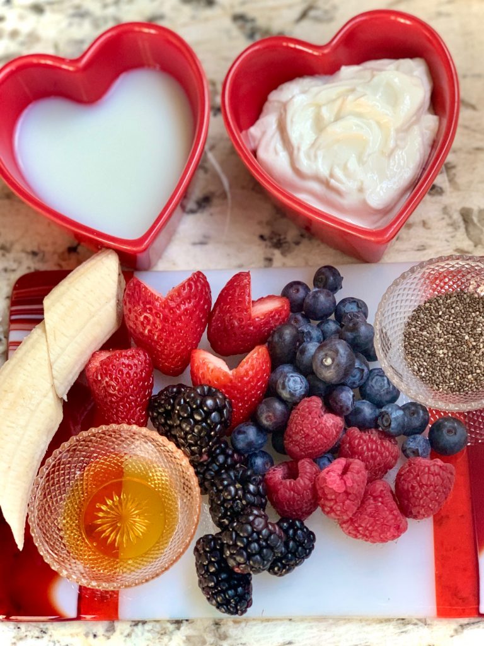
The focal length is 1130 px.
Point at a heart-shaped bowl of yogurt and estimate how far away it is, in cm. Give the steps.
Pixel: (345, 126)
Edges: (270, 193), (442, 41)
Apparent span = sqrt((442 - 270)**2 + (193 - 41)**2) = 230 px
Actual span ~ 9.5 cm
Distance from the camera = focal length * actual span / apparent span = 1130 * 9.5 / 230 = 46.7 cm
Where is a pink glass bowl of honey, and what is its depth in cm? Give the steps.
Pixel: (113, 507)
Edges: (37, 547), (191, 467)
Apparent span = sqrt((191 - 37)**2 + (547 - 467)**2) = 174 px
Actual span ~ 6.8 cm
Distance from the camera = focal length * actual span / apparent span = 1130 * 6.8 / 174 = 44.2 cm
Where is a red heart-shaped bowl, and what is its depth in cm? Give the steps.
Pixel: (328, 60)
Edges: (292, 217), (388, 12)
Apparent span = sqrt((388 - 292)**2 + (217 - 12)**2) = 226 px
Actual span ~ 9.4 cm
Distance from the camera = focal length * actual span / apparent span = 1130 * 9.4 / 226 = 47.0 cm
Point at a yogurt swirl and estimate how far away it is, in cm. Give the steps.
Pixel: (349, 137)
Edges: (260, 163), (434, 114)
Apparent span = sqrt((434 - 260)**2 + (163 - 114)**2) = 181 px
Actual span ~ 7.4 cm
Distance from the camera = focal length * actual span / apparent span = 1130 * 7.4 / 181 = 46.2 cm
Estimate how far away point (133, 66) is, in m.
0.492
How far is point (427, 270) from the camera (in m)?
0.460
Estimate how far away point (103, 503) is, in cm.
44.9
